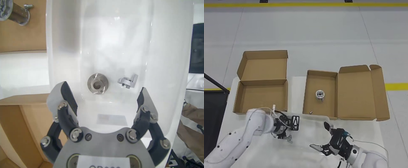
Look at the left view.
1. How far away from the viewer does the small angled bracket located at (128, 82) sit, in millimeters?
184 mm.
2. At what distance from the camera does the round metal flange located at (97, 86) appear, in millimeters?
Approximately 190 mm.
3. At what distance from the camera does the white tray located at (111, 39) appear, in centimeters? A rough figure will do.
Roughly 18 cm from the viewpoint.
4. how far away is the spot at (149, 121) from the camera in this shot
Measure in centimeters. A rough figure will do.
Maybe 7 cm.
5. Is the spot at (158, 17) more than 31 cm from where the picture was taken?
nope
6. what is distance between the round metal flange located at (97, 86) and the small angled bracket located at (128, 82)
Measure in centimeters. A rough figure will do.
7 cm
